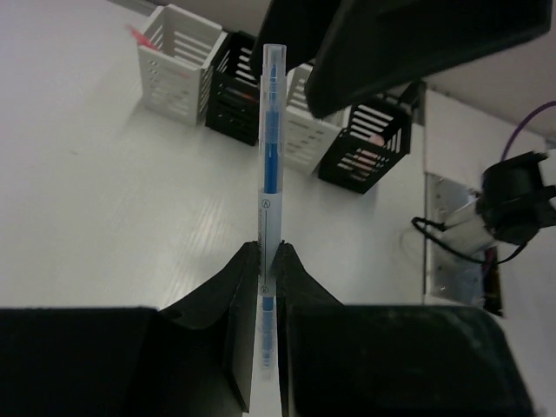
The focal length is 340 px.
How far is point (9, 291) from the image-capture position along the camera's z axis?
1.083 ft

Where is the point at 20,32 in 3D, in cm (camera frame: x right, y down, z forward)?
(-35.4, -23.9, 45.8)

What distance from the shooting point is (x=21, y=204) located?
367mm

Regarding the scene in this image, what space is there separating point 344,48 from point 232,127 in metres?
0.366

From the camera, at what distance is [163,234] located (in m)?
0.397

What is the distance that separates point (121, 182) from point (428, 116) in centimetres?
52.0

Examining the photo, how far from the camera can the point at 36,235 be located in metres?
0.358

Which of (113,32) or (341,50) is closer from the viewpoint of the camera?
(341,50)

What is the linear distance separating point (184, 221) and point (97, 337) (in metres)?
0.391

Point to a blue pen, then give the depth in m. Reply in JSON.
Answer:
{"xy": [270, 148], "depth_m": 0.127}

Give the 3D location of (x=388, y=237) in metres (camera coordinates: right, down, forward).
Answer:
(0.153, 0.041, 0.483)

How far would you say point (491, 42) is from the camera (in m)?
0.111

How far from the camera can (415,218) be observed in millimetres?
495

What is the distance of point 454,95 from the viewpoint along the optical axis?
0.659 metres

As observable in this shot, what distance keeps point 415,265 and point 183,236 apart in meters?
0.316

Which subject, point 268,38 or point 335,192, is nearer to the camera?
point 268,38

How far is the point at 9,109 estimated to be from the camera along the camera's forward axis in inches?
16.09

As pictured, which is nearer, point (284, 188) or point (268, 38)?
point (268, 38)
